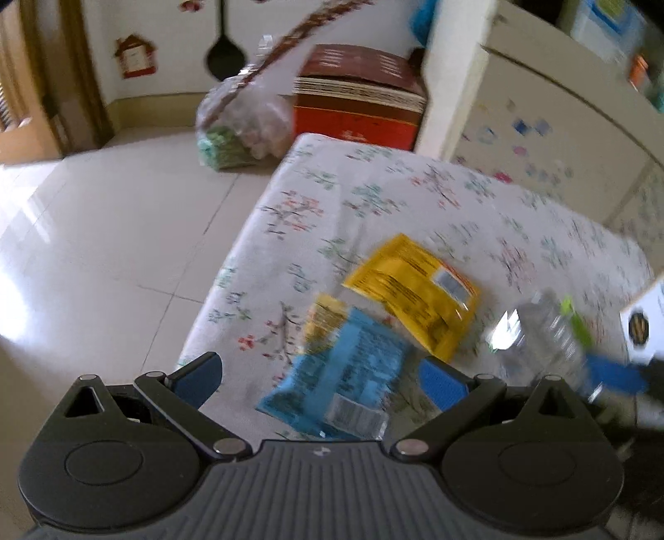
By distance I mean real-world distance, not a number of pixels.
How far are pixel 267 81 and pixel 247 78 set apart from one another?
0.169ft

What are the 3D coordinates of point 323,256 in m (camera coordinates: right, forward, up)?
(0.001, 0.225, 0.021)

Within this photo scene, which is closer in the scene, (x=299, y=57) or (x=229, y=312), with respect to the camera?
(x=229, y=312)

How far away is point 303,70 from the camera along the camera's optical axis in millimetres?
423

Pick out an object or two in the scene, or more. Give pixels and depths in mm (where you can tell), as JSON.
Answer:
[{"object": "flowered tablecloth", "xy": [393, 199], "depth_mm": 267}, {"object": "clear plastic bag", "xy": [241, 120]}, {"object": "red carton", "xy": [356, 104], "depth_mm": 441}, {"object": "yellow packet", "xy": [414, 291], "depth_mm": 196}, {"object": "blue snack packet", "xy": [344, 386], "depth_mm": 159}, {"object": "silver packet", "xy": [543, 337]}]

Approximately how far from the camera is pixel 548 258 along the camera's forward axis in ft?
0.809

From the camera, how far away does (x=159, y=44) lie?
23.52 inches

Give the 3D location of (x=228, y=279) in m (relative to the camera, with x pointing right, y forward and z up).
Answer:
(-0.066, 0.210, 0.004)

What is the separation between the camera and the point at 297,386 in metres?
0.155

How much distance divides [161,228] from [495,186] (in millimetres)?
623

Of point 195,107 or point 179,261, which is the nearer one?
point 179,261

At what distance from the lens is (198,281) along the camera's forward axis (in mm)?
538

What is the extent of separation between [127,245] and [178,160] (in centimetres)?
30.5

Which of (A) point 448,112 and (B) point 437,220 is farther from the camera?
(A) point 448,112

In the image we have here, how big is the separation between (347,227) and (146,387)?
0.645 ft

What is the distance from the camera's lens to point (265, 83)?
1.932 ft

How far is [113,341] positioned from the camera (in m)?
0.457

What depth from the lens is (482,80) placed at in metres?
0.223
